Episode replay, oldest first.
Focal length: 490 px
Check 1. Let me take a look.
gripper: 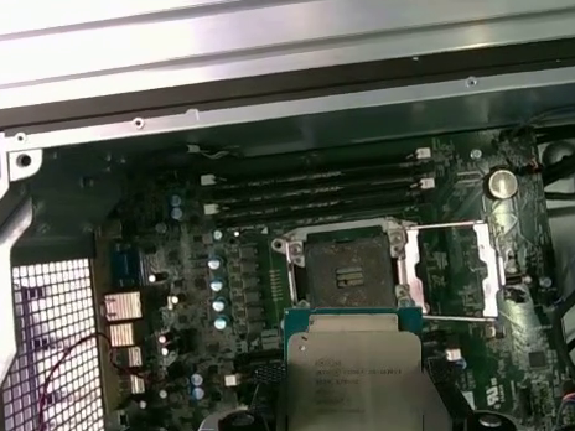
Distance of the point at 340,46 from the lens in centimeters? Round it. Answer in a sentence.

The point at 340,46 appears at a camera distance of 37 cm.

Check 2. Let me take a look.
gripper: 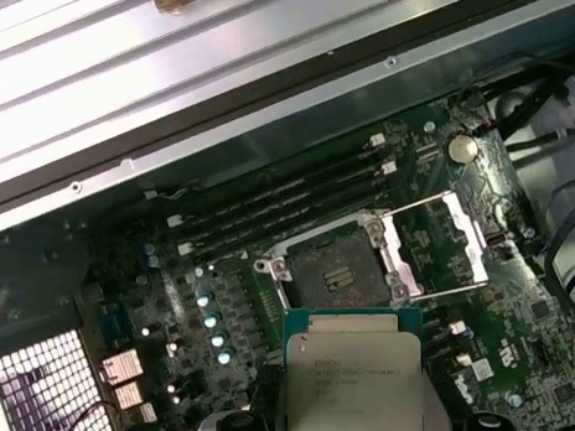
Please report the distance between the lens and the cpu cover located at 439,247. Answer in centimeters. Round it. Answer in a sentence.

The cpu cover located at 439,247 lies at roughly 34 cm from the camera.

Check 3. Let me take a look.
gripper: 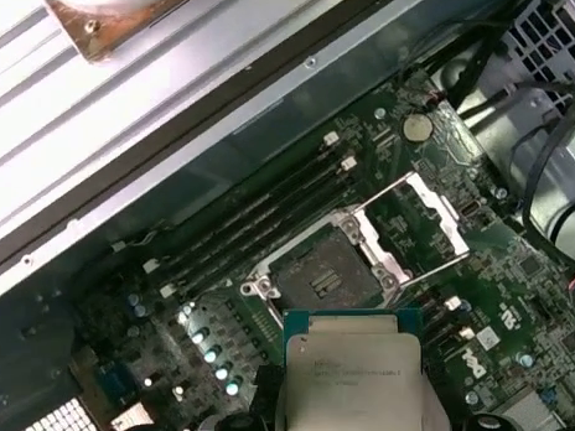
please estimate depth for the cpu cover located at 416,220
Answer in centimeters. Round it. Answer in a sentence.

The scene depth at the cpu cover located at 416,220 is 34 cm.

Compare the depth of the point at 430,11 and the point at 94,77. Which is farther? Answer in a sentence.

Of the point at 430,11 and the point at 94,77, the camera is farther from the point at 94,77.

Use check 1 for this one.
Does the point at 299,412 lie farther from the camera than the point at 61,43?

No.

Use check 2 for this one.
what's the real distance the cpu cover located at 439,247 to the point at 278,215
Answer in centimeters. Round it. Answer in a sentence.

distance from the cpu cover located at 439,247 to the point at 278,215 is roughly 11 cm

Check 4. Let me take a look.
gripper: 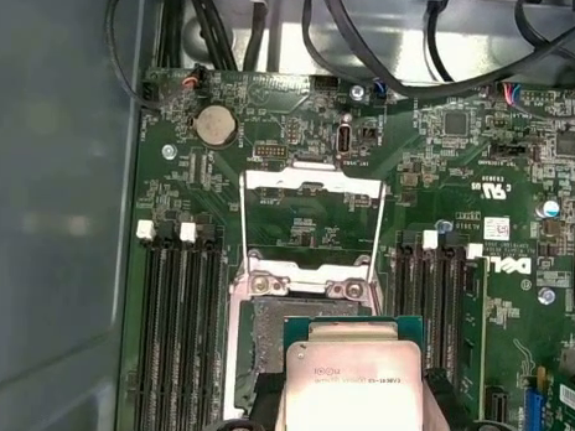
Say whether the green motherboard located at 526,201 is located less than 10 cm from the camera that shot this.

No.

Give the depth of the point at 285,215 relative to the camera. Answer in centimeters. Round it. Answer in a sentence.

The scene depth at the point at 285,215 is 25 cm.

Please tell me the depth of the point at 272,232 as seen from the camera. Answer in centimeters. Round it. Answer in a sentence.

The z-distance from the camera to the point at 272,232 is 25 cm.

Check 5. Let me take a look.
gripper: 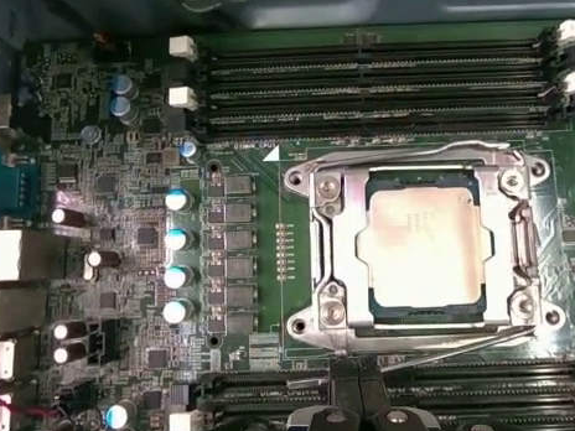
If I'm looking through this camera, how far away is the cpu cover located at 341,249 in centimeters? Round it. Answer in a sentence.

The cpu cover located at 341,249 lies at roughly 18 cm from the camera.

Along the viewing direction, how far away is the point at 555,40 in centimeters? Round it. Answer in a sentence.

The point at 555,40 is at a depth of 17 cm.

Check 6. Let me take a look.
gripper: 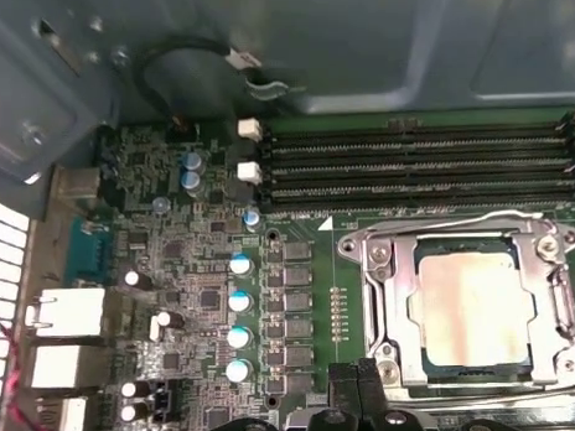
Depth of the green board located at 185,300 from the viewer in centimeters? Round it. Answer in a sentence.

The z-distance from the camera to the green board located at 185,300 is 21 cm.

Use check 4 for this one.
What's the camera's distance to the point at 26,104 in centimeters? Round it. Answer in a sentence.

The camera is separated from the point at 26,104 by 17 cm.

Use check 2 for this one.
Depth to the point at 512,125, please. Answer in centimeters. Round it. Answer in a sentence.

By my estimate, the point at 512,125 is 34 cm from the camera.

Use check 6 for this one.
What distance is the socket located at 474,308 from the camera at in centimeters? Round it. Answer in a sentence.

The camera sees the socket located at 474,308 at a depth of 19 cm.

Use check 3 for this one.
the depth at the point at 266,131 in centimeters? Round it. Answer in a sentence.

The distance from the camera to the point at 266,131 comes out to 28 cm.

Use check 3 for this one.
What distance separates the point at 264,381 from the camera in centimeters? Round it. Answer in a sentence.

Measured from the camera, the point at 264,381 is 14 cm away.

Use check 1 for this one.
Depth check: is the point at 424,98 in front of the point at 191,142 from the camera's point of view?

Yes.

